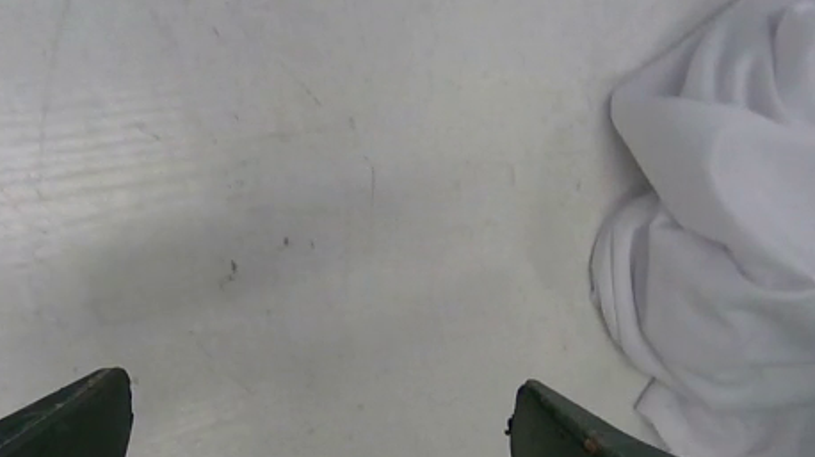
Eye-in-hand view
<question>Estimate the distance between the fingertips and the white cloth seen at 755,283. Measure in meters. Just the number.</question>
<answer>0.21</answer>
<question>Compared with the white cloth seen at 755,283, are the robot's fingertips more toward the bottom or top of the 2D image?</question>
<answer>bottom</answer>
